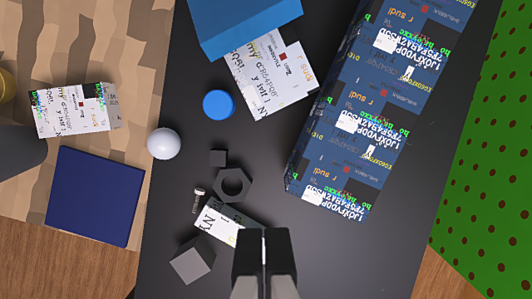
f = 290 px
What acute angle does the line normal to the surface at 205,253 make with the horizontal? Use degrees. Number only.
0

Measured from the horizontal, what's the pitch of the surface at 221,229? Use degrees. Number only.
0

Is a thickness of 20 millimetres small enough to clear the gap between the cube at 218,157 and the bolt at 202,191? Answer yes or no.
Yes

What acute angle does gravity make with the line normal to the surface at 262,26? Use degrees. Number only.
45

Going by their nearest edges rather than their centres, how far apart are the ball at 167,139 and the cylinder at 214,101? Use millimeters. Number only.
42

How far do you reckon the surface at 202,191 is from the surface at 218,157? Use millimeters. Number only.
48

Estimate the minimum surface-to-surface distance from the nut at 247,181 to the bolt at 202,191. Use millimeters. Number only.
15

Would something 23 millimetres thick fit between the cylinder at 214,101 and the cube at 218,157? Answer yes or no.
Yes

